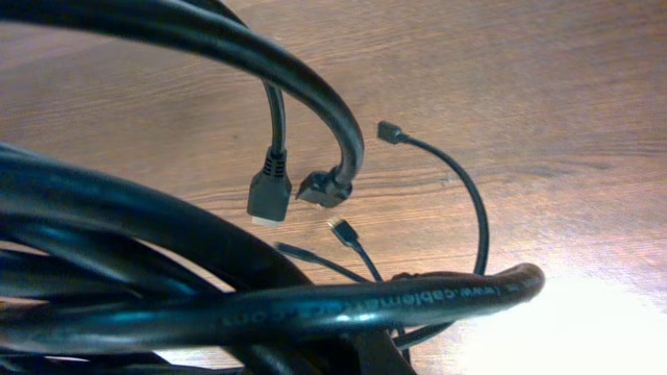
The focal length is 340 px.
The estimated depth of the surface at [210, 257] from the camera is 6.5 cm.
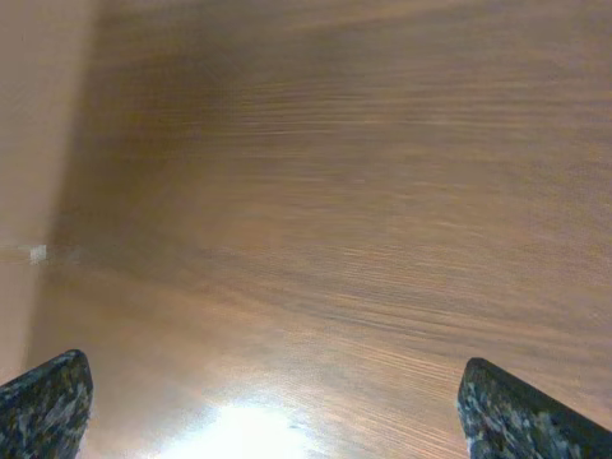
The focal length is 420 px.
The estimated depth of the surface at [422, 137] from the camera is 33.6 cm.
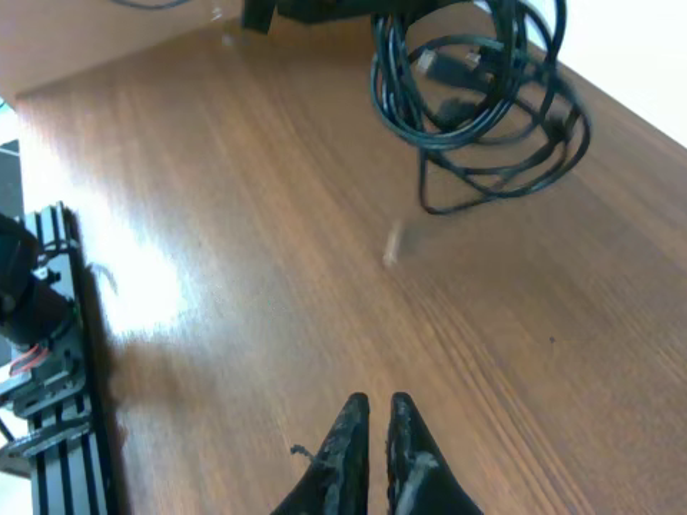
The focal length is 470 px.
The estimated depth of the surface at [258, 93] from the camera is 76.2 cm.
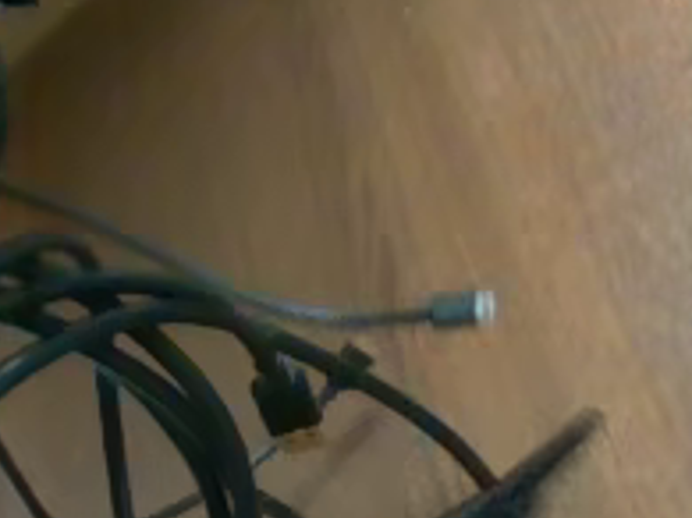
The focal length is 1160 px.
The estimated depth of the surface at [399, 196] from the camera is 63.9 cm.
